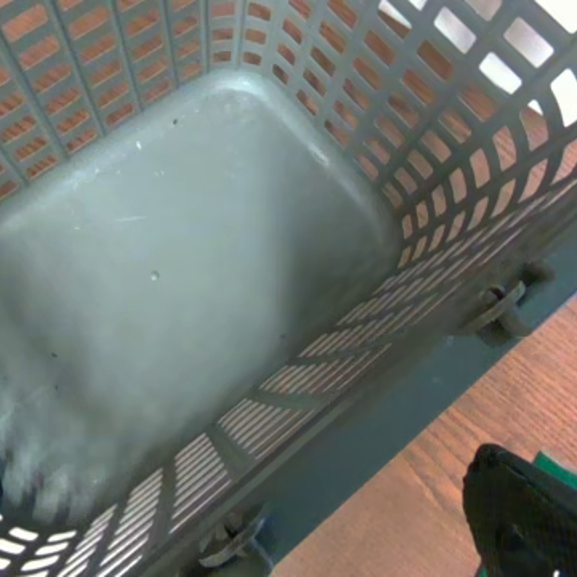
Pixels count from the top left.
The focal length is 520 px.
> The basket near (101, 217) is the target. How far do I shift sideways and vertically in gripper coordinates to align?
Move the gripper 101 millimetres to the left and 57 millimetres down.
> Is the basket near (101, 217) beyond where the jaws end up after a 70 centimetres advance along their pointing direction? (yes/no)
No.
